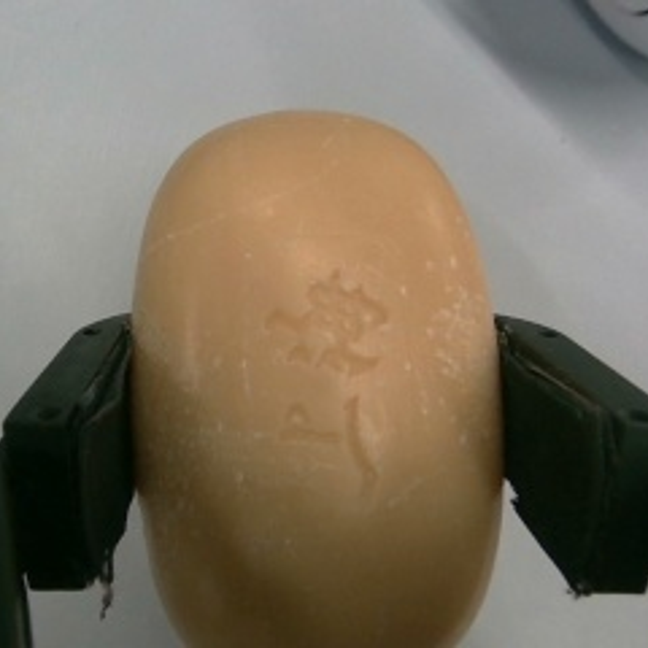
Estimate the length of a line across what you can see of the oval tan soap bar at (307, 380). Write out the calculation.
Real size ~ 5.2 cm
Opposite edges: (133, 380), (498, 380)
Size in the image = 498 - 133 = 365 px
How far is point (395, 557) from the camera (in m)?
0.073
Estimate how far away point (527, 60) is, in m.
0.180
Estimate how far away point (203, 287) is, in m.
0.079
